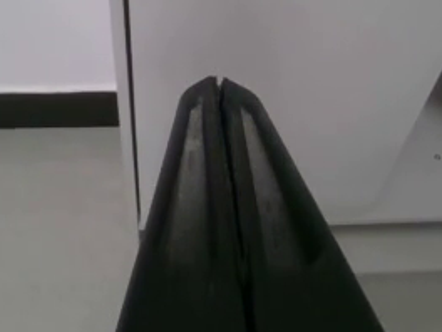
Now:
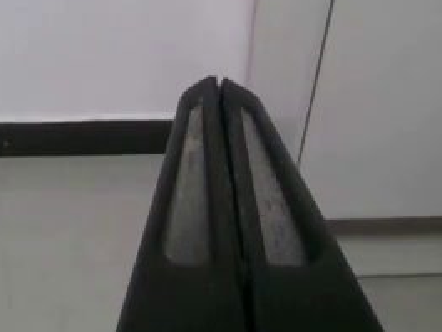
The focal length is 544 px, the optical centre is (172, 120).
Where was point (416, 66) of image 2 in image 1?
[240, 71]
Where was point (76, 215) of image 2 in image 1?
out of view
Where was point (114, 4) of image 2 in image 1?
out of view
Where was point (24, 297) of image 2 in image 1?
out of view
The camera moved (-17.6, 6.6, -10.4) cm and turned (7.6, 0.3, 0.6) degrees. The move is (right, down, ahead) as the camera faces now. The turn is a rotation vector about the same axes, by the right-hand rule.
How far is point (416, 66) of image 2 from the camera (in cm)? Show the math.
Match in image 1: (240, 71)
Lens distortion: small
With the camera's turn undone = (240, 71) rotated by (-7.6, -0.3, -0.6) degrees = (237, 143)
Parallax in x = 237 − 416 = -179 px
Pixels from centre = 237 − 172 = 65 px
Depth = (focal length × move right − pixels from centre × move ahead) / parallax = (544 × (-17.6) − 65 × (-10.4)) / (-179) = (-9574.4 − (-676)) / (-179) = -8898.4 / (-179) = 49.7 cm
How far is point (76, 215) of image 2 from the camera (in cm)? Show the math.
Match in image 1: out of view, so can't triangulate
Depth by eye ≈ 78.7 cm
